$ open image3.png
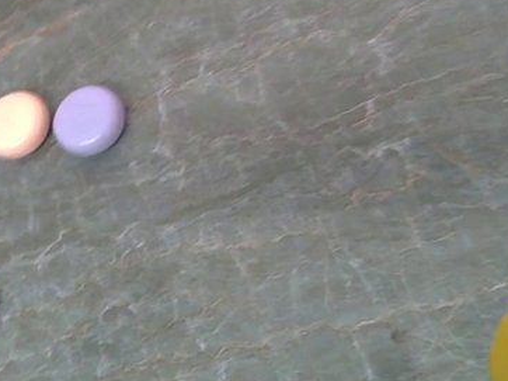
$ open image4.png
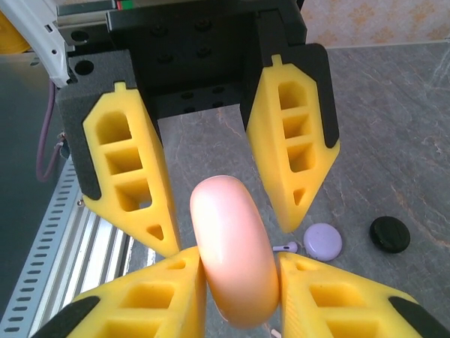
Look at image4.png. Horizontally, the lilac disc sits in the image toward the right.
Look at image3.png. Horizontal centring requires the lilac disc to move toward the right.
